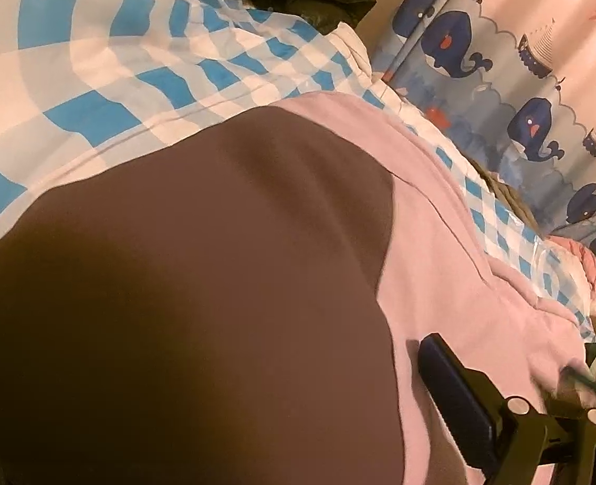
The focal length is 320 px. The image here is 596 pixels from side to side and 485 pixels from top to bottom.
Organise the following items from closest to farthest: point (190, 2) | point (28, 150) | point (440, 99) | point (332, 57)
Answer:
point (28, 150), point (190, 2), point (332, 57), point (440, 99)

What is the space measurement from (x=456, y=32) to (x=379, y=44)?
0.268 meters

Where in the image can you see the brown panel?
(165, 325)

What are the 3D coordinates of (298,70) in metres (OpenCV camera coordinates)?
(0.003, -0.297, 0.502)

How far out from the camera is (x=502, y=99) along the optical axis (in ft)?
2.795

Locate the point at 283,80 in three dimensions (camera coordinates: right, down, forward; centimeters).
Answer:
(-2.2, -25.4, 46.2)

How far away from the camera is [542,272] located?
0.687 metres

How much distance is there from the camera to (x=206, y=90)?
31.9cm

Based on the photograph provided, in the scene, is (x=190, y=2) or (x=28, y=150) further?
(x=190, y=2)

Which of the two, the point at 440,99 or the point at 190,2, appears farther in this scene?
the point at 440,99

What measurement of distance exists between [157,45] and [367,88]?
0.497 metres

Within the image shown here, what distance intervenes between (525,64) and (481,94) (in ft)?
0.702

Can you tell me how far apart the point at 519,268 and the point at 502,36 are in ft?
2.420

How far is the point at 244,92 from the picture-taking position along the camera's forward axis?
0.378m

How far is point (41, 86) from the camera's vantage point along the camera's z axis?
5.98 inches

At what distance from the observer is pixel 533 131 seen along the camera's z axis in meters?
0.821

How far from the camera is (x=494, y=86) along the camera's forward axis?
0.829 m

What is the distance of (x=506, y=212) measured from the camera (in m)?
0.733
